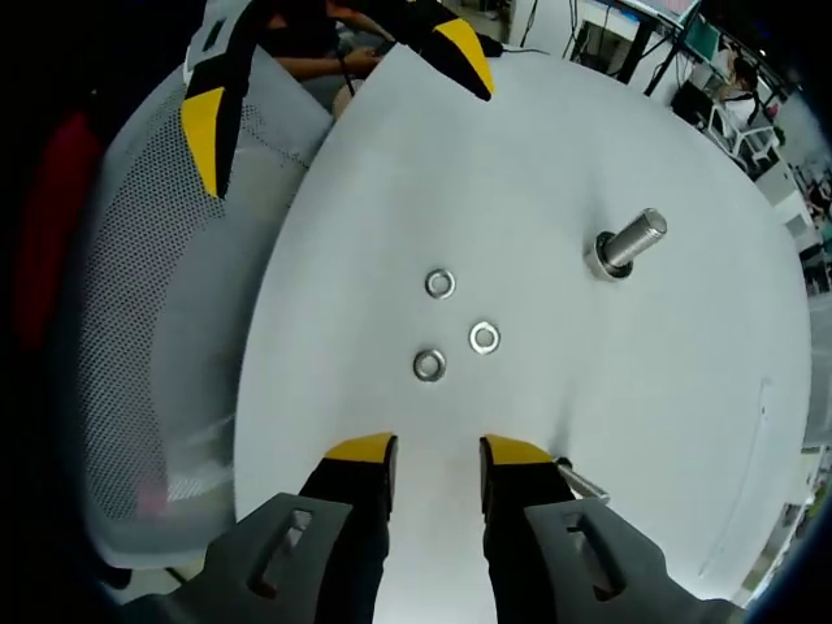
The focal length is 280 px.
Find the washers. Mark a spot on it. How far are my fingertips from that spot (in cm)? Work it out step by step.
Where the fingertips would meet: pixel (434, 443), depth ≈ 12.5 cm
Washers: pixel (484, 337), depth ≈ 16.3 cm
Forward = object depth - fingertip depth = 16.3 - 12.5 = 3.8 cm
Right of the fingertips ≈ 3.1 cm
Down from the fingertips ≈ -5.0 cm
Distance = sqrt(forward^2 + right^2 + down^2) = sqrt(3.8^2 + 3.1^2 + (-5.0)^2) = 7.0 cm
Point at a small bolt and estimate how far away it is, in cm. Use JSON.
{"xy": [581, 484], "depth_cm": 10.5}
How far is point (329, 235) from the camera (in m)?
0.183
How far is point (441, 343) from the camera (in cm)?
16.4
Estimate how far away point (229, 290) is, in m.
0.177
